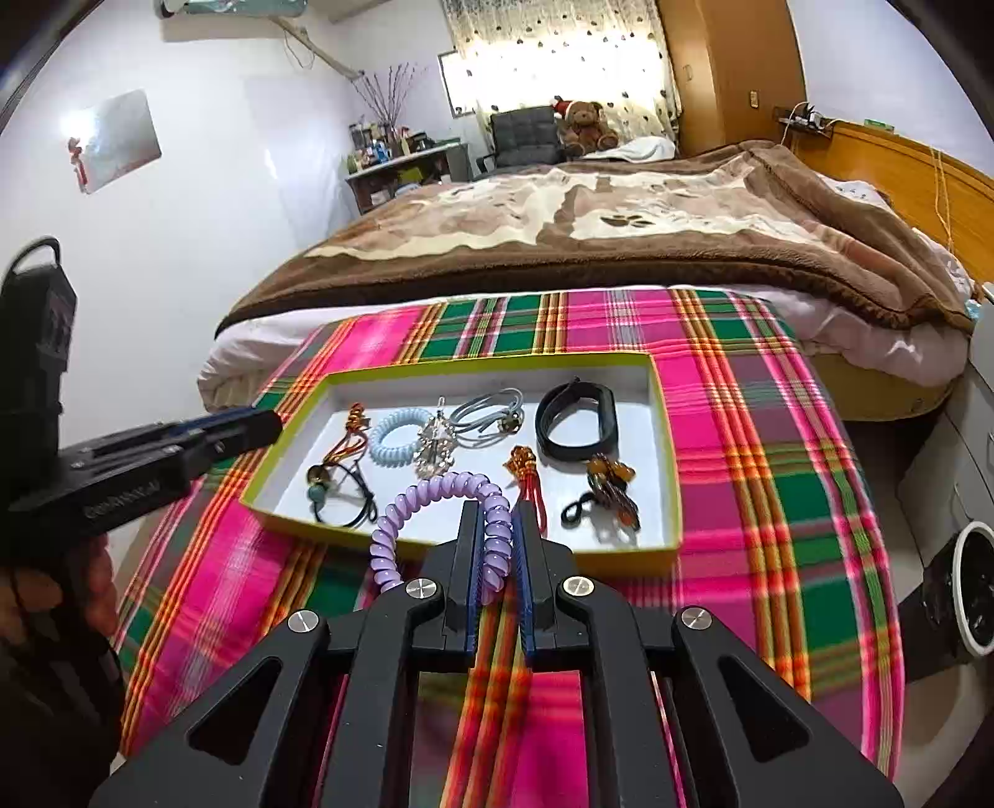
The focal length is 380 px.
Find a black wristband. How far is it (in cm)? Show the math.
Position in the image: (560, 396)
Edge pixels: (535, 424), (616, 415)
Size in pixels = sqrt((616 - 535)^2 + (424 - 415)^2) = 81 px
Actual size ≈ 5.2 cm
Distance = focal length * actual size / size in pixels = 380 * 5.2 / 81 = 24.4 cm
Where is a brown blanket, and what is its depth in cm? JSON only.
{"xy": [733, 214], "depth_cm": 78.1}
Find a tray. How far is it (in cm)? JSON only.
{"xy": [326, 405], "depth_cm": 32.5}
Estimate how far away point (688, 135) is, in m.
1.620
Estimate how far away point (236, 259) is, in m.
1.325
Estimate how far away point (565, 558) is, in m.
0.086
